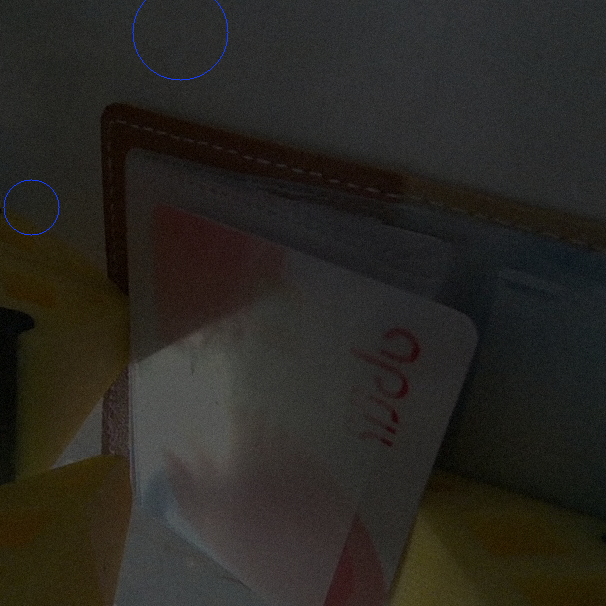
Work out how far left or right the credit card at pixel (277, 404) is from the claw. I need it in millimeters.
5 millimeters to the right
